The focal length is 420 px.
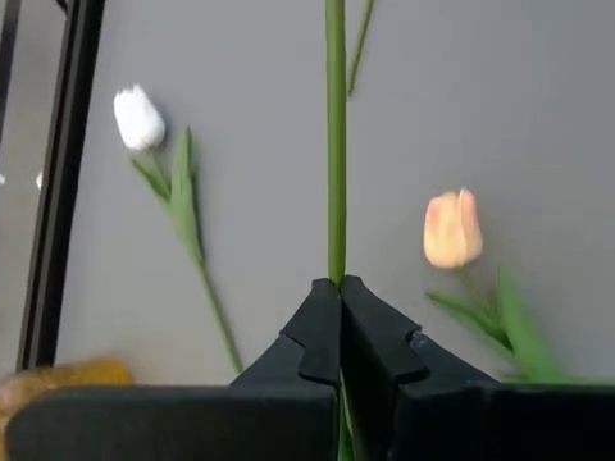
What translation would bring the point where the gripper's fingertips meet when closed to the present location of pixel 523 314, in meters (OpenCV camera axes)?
(0.123, 0.031, 0.143)

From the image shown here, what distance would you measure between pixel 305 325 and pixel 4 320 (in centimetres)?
168.9

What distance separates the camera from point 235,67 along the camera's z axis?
32.2 centimetres

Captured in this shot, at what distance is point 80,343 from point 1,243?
4.503ft

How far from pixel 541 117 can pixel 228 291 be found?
0.246 metres

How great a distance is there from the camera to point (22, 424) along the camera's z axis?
3.4cm

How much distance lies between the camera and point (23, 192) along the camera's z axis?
1.392m

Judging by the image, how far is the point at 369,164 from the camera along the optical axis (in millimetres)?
294

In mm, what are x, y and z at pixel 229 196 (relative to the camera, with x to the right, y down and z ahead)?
(-59, -26, 316)

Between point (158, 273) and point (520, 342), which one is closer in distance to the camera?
point (520, 342)

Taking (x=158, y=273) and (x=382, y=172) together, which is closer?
(x=382, y=172)

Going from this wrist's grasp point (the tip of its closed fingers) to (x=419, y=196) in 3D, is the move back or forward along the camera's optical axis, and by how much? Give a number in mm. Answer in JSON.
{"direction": "forward", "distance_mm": 176}

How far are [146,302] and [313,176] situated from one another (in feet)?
0.542

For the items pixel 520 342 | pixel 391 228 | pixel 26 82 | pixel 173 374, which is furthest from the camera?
pixel 26 82

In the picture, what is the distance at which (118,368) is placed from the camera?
32.1cm

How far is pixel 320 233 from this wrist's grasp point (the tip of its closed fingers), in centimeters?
19.0

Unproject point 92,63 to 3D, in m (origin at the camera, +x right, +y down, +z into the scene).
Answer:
(-0.183, -0.143, 0.349)

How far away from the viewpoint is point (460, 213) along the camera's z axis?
25.4cm

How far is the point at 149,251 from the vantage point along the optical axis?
32.8 centimetres

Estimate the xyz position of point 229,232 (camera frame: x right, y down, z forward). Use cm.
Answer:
(-5.9, 0.1, 31.4)

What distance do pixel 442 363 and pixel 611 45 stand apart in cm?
29.8

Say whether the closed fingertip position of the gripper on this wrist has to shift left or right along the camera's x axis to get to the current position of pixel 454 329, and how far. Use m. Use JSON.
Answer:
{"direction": "right", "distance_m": 0.089}

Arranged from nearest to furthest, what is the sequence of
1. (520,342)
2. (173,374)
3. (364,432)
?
(364,432) → (520,342) → (173,374)

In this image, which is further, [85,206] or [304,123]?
[85,206]

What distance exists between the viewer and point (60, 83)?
1.111 feet

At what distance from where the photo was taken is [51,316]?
13.29 inches

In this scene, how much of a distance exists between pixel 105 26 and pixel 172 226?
18.5 cm
